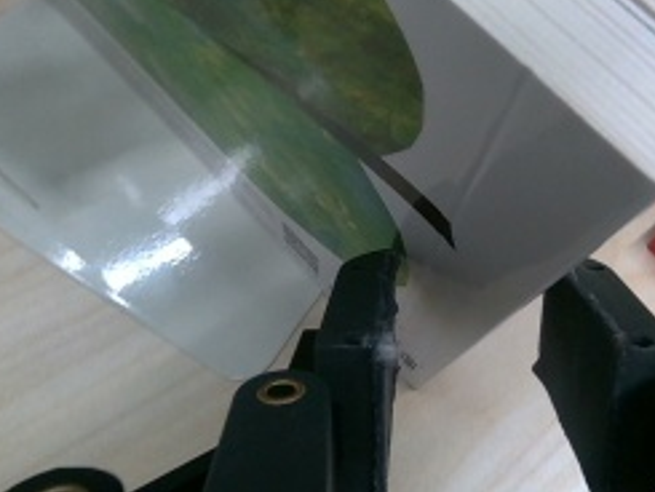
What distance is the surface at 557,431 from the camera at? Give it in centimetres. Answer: 15.9 cm
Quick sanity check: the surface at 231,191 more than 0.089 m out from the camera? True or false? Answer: true
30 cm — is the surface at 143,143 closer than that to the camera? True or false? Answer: true
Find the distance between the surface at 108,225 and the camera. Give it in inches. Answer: 7.1 in
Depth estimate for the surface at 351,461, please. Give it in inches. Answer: 3.0 in
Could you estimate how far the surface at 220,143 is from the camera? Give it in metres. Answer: 0.157 m
